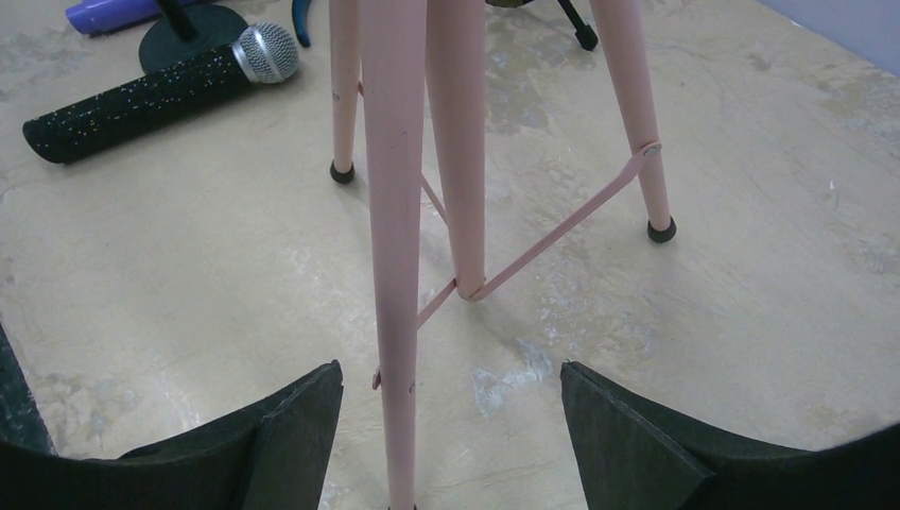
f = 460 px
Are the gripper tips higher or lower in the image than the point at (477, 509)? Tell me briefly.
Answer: The gripper tips are higher in the image.
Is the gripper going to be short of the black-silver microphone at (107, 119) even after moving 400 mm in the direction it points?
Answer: No
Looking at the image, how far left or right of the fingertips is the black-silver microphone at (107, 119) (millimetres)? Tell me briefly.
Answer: 293 mm to the left or so.
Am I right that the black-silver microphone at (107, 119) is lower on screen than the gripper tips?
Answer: No.
